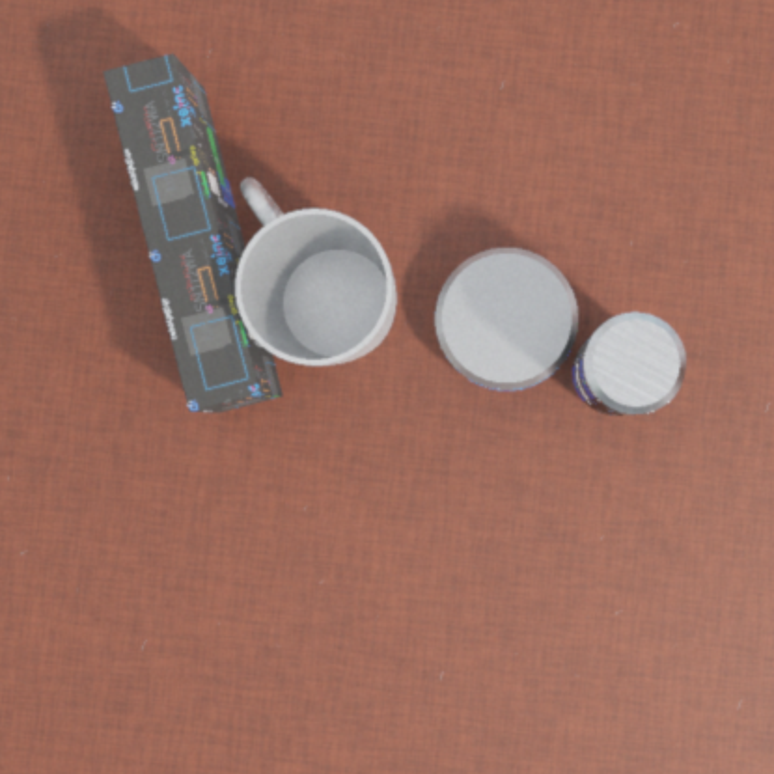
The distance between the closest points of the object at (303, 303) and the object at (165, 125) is 0.5 cm.
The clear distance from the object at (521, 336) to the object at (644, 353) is 0.5 cm.
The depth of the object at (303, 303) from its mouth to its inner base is 9.8 cm.
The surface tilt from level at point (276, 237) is 87°.
